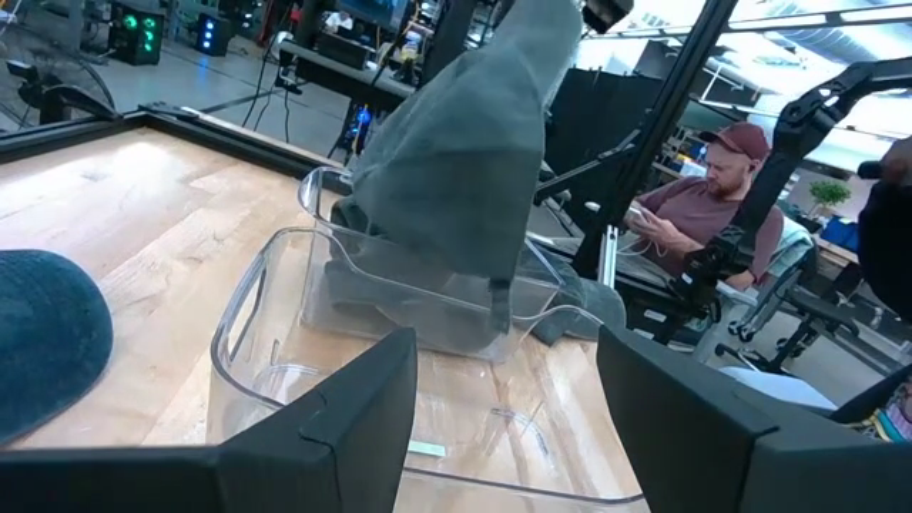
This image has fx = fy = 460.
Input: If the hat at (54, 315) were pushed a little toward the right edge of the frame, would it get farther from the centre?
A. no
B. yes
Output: A. no
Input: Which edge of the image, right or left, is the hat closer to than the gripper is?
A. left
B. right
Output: A. left
